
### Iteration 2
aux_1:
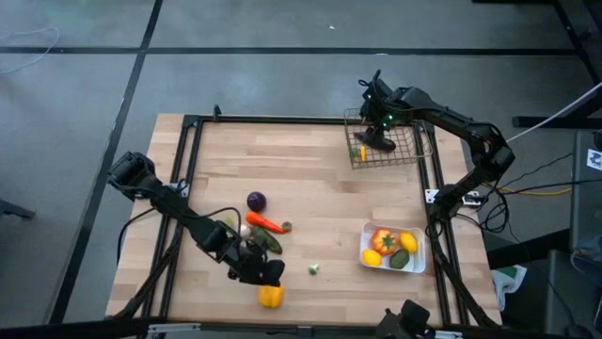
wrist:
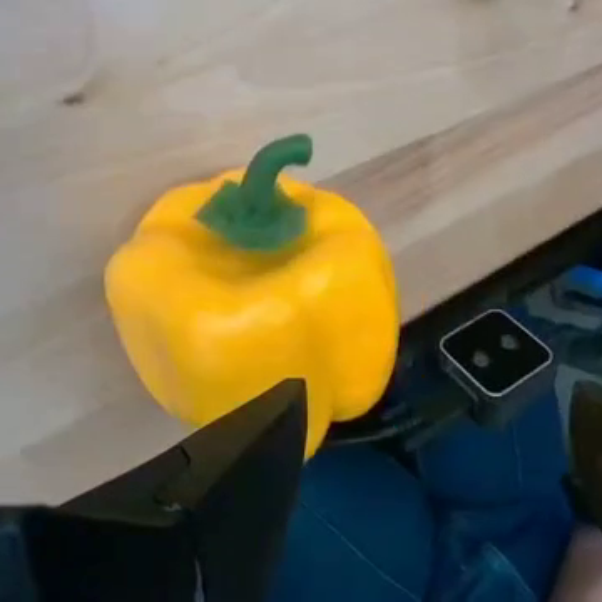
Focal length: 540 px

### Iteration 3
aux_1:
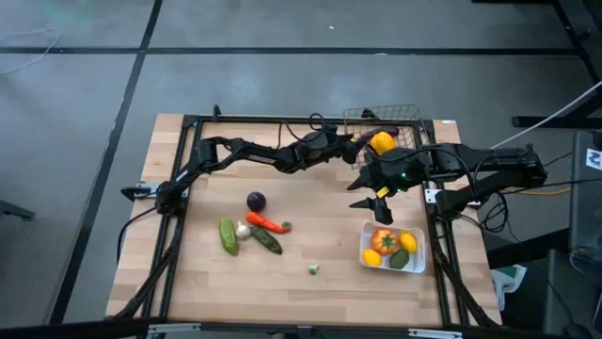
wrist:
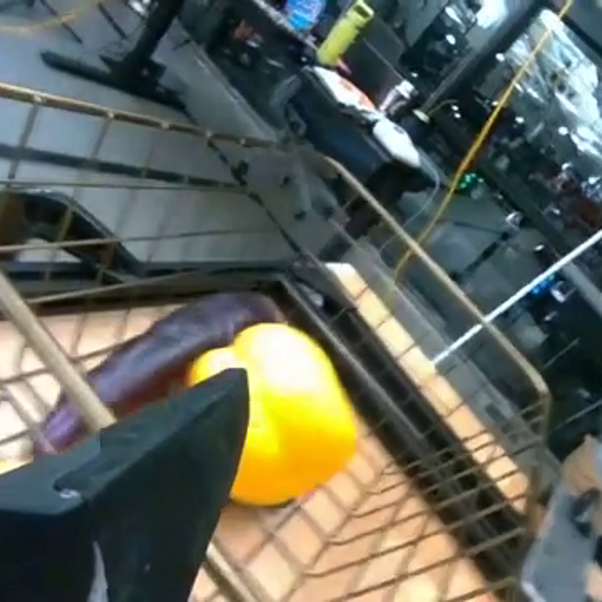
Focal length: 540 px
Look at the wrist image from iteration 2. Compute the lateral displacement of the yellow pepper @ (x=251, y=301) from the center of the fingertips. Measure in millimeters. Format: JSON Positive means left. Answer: {"left_mm": 39}
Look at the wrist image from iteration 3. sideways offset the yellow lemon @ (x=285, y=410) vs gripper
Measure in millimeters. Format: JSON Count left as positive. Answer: {"left_mm": 47}
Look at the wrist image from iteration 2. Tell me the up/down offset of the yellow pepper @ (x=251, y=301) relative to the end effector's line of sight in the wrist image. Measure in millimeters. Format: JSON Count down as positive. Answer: {"down_mm": -12}
